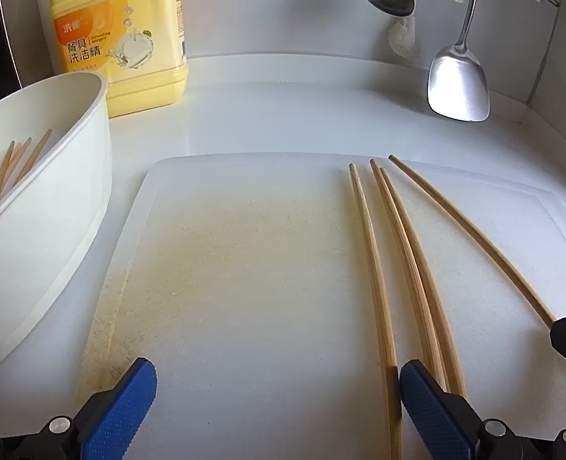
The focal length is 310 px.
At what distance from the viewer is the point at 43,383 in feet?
0.350

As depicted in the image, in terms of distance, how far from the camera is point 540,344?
4.74 inches

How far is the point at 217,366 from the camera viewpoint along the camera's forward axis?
0.375ft

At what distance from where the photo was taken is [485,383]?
10.8 centimetres

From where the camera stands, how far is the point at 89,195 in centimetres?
14.7

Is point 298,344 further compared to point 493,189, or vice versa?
point 493,189

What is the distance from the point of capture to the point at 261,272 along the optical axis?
0.147 metres

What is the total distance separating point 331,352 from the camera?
12.0cm

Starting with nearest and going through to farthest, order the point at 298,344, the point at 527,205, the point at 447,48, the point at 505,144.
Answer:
the point at 298,344 < the point at 527,205 < the point at 447,48 < the point at 505,144

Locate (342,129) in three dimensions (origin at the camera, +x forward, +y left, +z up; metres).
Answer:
(0.277, -0.055, 0.095)

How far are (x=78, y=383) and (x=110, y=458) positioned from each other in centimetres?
7.2

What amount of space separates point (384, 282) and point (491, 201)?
13.8 cm

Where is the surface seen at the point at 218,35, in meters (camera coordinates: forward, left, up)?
(0.329, 0.078, 0.247)

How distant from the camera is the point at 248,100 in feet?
1.046

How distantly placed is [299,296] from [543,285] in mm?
167

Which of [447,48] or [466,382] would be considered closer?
[466,382]

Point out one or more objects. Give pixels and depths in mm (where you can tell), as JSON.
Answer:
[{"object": "white bowl", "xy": [0, 261]}, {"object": "white cutting board", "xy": [257, 291], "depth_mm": 140}, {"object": "yellow dish soap bottle", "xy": [121, 38], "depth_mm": 237}]

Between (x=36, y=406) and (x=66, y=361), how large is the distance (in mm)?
31
